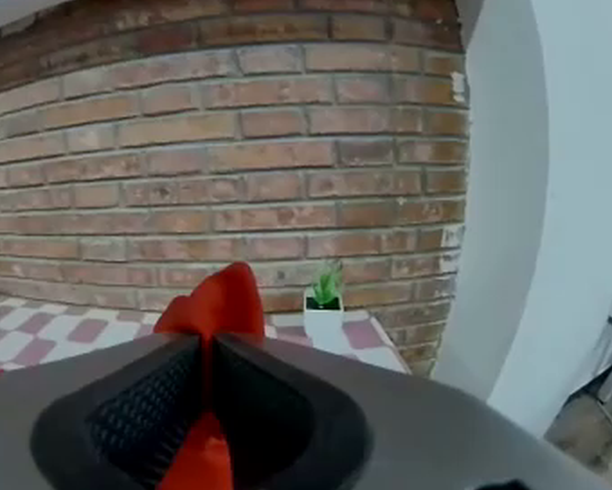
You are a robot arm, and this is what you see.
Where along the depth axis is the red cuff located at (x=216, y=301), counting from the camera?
0.119 m
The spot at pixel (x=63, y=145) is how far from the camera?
0.371 m
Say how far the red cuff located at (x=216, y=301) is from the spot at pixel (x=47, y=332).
0.566 m
